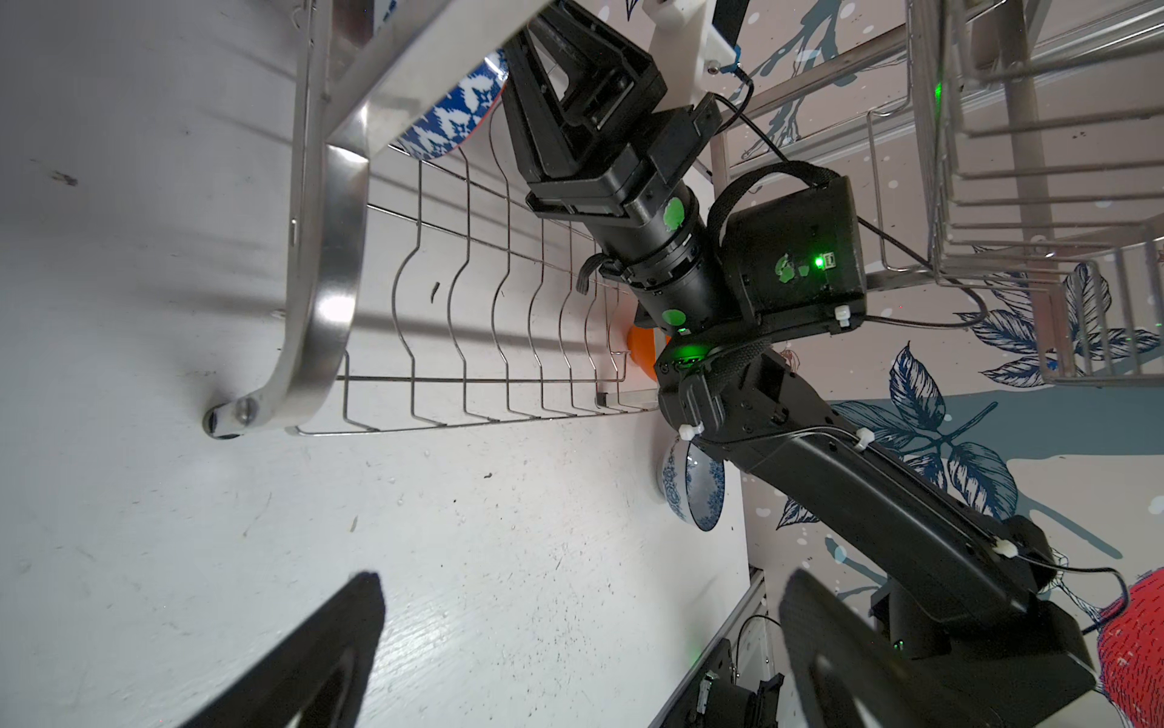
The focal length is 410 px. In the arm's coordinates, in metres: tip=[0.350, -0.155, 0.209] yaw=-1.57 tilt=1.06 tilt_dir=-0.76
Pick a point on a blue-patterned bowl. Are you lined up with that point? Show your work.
Blue-patterned bowl: at (446, 125)
Going straight down, the gripper lands at: (284, 516)
Error right in the picture ≈ 0.009 m
Error up in the picture ≈ 0.167 m
Picture right, in the arm's axes = (cos(yaw), sin(yaw)) = (cos(-1.57), sin(-1.57)) = (0.001, -1.000)
Picture up, in the arm's axes = (-sin(yaw), cos(yaw)) = (1.000, 0.001)
Move = error right × picture right + error up × picture up = 0.009 × (0.001, -1.000) + 0.167 × (1.000, 0.001) = (0.167, -0.009) m
Target = tip + move = (0.350, -0.155) + (0.167, -0.009) = (0.517, -0.164) m
Distance to move = √(0.167² + (-0.009)²) = 0.167 m
Lined up (within 0.02 m)? 0.167 ≥ 0.02, so no
